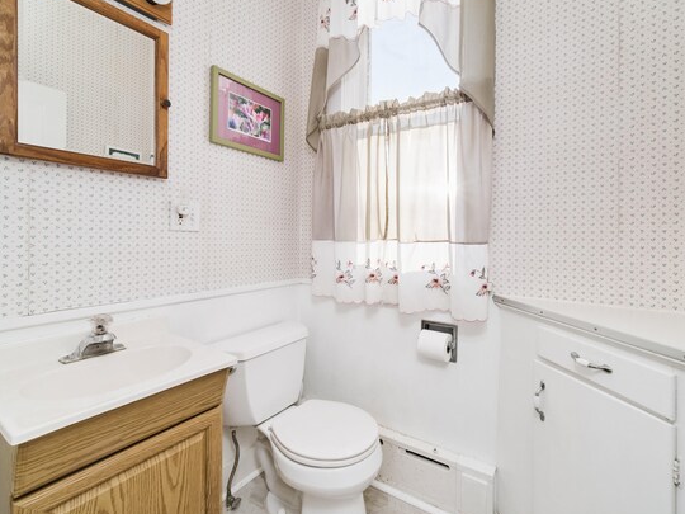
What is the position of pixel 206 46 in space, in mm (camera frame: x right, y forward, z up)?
(-581, 1405, 910)

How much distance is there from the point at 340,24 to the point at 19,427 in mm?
1891

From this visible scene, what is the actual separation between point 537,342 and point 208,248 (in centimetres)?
137

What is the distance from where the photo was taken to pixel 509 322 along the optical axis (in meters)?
1.23

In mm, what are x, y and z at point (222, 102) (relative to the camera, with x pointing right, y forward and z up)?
(-533, 1463, 698)

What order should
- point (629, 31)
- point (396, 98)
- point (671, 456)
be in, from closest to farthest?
point (671, 456), point (629, 31), point (396, 98)

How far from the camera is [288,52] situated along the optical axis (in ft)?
5.86

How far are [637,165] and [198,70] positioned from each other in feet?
5.66

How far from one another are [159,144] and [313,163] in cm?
79

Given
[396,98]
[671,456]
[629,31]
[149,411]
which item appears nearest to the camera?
[671,456]

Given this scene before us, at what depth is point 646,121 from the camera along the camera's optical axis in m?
1.00

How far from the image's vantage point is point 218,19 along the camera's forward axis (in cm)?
145

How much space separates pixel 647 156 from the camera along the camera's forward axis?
100 cm

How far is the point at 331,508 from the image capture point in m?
1.20

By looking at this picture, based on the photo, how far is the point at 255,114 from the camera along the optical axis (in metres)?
1.61

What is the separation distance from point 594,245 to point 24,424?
1.65 m

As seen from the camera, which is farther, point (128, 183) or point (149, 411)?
point (128, 183)

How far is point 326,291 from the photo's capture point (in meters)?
1.72

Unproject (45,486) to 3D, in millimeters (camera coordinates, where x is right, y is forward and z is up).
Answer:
(-629, 725, -489)

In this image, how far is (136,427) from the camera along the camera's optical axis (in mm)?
844

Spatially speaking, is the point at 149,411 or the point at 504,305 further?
the point at 504,305

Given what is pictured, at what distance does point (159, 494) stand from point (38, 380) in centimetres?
46

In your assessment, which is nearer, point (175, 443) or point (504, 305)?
point (175, 443)
